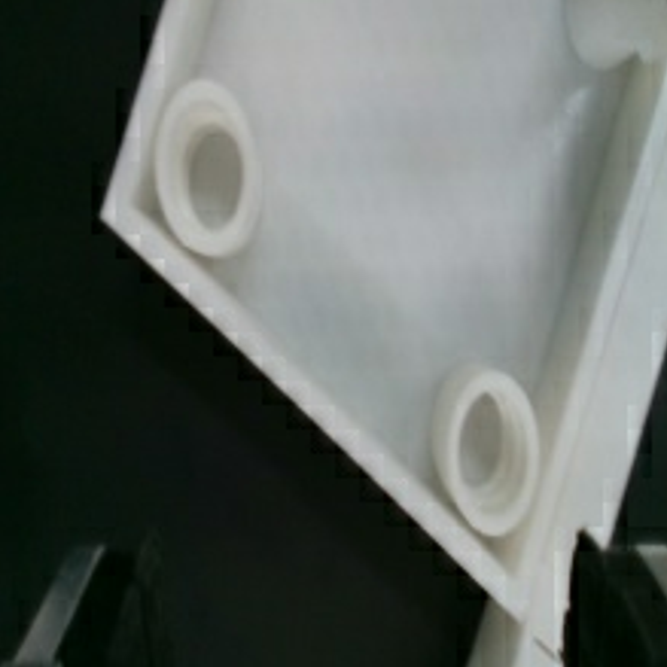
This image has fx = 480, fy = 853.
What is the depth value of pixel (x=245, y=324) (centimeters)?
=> Approximately 17 cm.
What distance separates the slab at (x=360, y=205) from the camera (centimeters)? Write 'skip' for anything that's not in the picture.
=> About 20 cm from the camera.
